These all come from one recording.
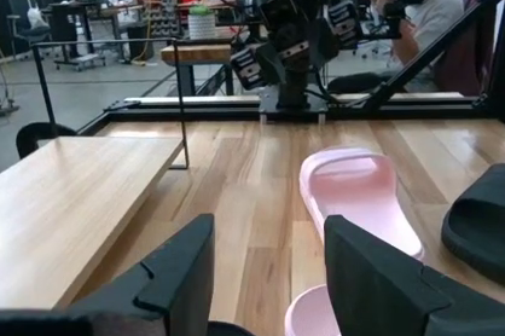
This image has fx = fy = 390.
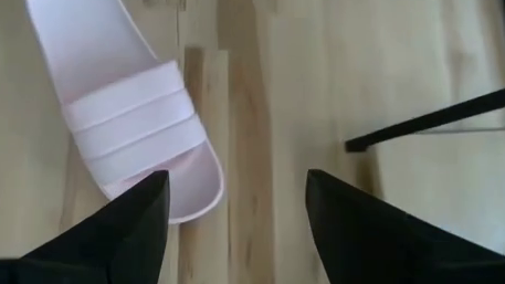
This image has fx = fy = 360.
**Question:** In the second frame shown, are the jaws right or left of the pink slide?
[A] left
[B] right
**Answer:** B

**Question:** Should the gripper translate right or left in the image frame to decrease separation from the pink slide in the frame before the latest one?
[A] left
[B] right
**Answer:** B

